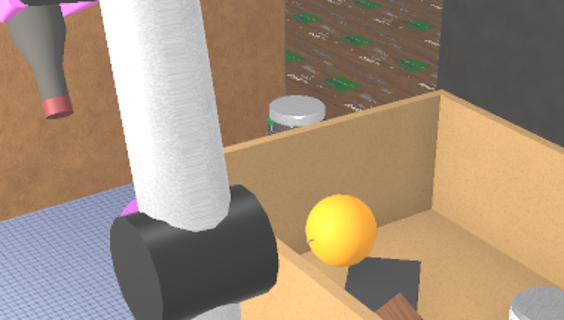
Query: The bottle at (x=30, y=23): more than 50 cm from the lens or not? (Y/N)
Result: Y
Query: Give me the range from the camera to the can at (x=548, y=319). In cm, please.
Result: ~105.6 cm
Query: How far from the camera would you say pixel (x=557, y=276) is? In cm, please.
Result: ~117.5 cm
